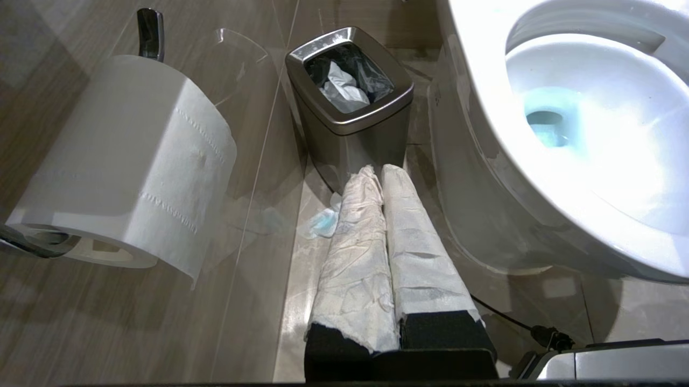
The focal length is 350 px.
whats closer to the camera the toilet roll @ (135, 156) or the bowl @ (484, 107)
It's the toilet roll.
